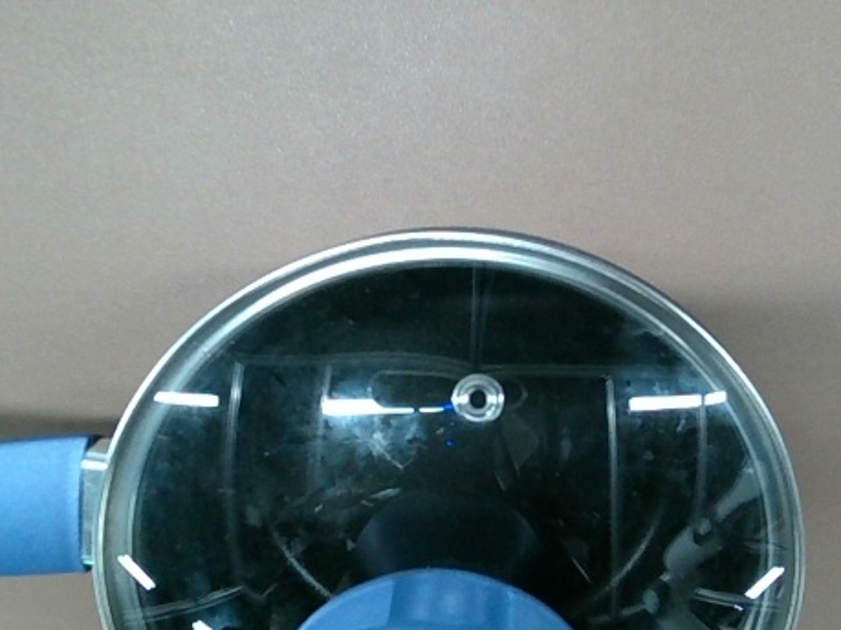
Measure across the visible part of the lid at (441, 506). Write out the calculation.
Physical size ≈ 16.9 cm
Edges: (96, 575), (779, 439)
Size in pixels = √((779 - 96)² + (575 - 439)²) = 696 px
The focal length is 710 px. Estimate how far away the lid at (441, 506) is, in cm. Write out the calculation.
Distance = focal length · physical size / size in pixels = 710 · 16.9 / 696 = 17.2 cm
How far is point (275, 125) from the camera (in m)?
0.23
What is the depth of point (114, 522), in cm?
17.3
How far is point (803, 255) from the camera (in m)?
0.24
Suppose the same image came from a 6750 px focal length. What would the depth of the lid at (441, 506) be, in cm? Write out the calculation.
Distance = focal length · physical size / size in pixels = 6750 · 16.9 / 696 = 163.9 cm
